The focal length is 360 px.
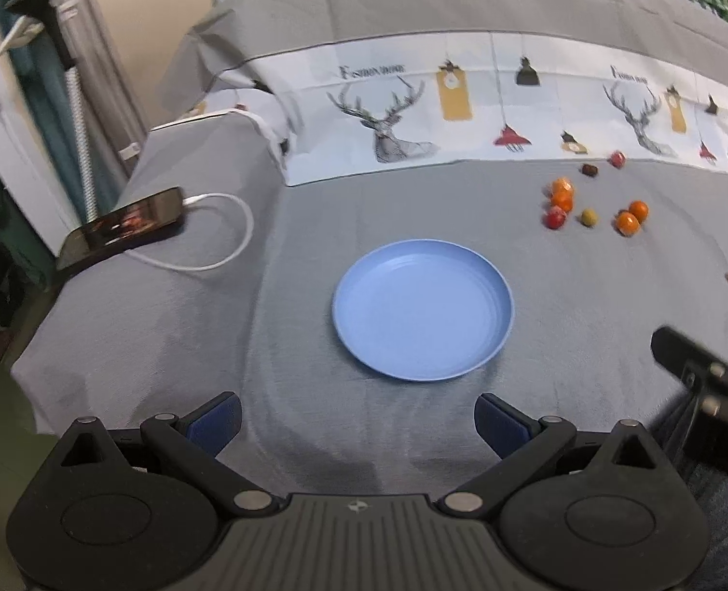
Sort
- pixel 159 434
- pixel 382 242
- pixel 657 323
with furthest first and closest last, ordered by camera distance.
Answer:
pixel 382 242 → pixel 657 323 → pixel 159 434

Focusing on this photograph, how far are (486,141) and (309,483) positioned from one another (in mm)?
657

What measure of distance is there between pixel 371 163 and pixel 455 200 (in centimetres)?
18.8

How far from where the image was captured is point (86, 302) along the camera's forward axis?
0.870 ft

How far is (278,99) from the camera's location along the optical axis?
1.998ft

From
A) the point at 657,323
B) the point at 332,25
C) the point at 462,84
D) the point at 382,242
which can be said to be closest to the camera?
the point at 657,323

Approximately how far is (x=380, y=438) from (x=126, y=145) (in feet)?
2.909

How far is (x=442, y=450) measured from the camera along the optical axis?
1.012 ft

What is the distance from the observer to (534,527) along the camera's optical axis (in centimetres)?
4.8

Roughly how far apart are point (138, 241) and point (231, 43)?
526mm

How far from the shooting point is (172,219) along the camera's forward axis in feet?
1.035

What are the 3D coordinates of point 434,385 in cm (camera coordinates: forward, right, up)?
(34.7, 7.1, -9.0)

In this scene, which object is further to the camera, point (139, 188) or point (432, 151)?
point (432, 151)

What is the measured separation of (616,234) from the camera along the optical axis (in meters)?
0.446

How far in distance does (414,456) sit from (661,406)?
28.6 cm

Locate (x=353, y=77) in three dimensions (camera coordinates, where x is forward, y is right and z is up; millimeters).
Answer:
(619, -19, 434)

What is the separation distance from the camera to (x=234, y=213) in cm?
38.9

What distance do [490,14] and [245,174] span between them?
1.932ft

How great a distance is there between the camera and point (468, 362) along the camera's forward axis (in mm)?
352

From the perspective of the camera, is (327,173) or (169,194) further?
(327,173)

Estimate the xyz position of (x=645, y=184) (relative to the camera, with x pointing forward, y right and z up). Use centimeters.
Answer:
(50.9, 54.3, 22.0)

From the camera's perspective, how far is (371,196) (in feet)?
1.886

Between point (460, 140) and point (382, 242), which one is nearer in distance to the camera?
point (382, 242)
